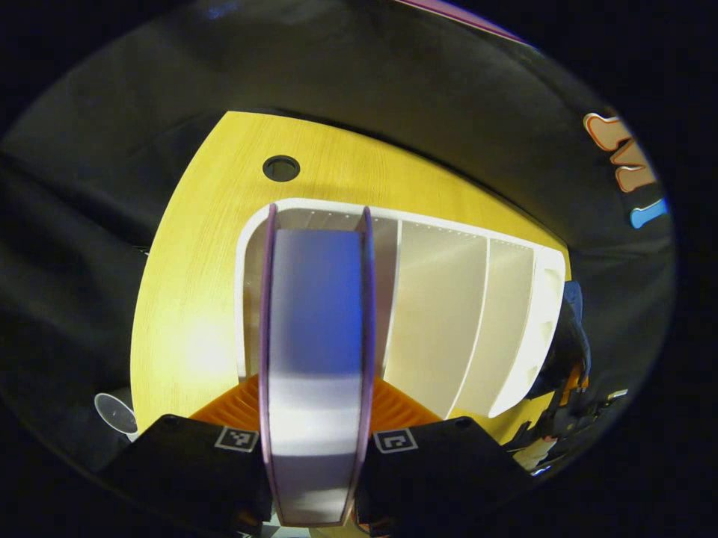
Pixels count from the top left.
The depth of the surface at <135, 250> is 39 centimetres.
The surface at <419, 210> lies at roughly 36 centimetres from the camera.
In this image, the depth of the surface at <143, 262> is roughly 42 centimetres.
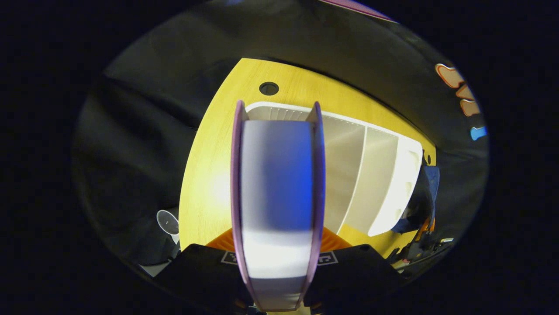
The depth of the surface at <326, 105> is 34 centimetres.
The surface at <351, 116> lies at roughly 36 centimetres from the camera.
In this image, the depth of the surface at <191, 121> is roughly 52 centimetres.
